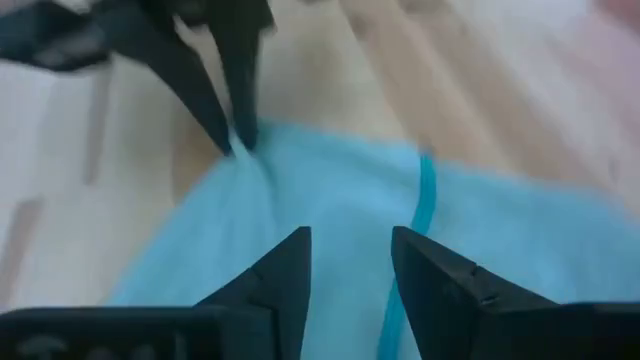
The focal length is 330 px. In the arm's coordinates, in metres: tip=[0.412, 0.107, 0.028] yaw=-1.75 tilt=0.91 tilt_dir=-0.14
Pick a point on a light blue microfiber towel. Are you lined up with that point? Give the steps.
Light blue microfiber towel: pixel (341, 184)
Spot straight below the gripper: (350, 275)
Error right in the picture ~ -0.002 m
Error up in the picture ~ 0.048 m
Picture right, in the arm's axes = (cos(yaw), sin(yaw)) = (cos(-1.75), sin(-1.75)) = (-0.178, -0.984)
Picture up, in the arm's axes = (-sin(yaw), cos(yaw)) = (0.984, -0.178)
Move = error right * picture right + error up * picture up = -0.002 * (-0.178, -0.984) + 0.048 * (0.984, -0.178) = (0.048, -0.007) m
New position = tip + move = (0.412, 0.107) + (0.048, -0.007) = (0.460, 0.100) m
Distance to move = sqrt(0.048**2 + (-0.007)**2) = 0.049 m
Lined up (within 0.02 m)? 0.049 >= 0.02, so no
